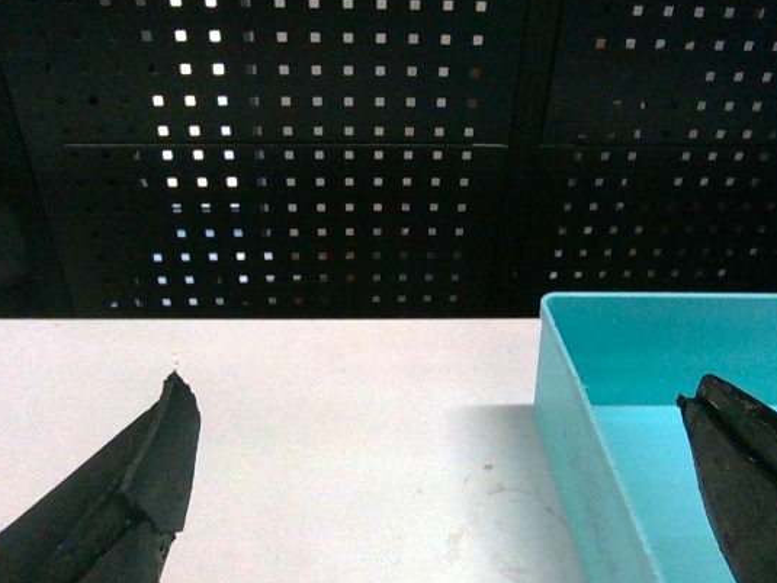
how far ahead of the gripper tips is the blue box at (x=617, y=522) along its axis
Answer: around 99 mm
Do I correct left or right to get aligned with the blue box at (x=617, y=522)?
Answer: right
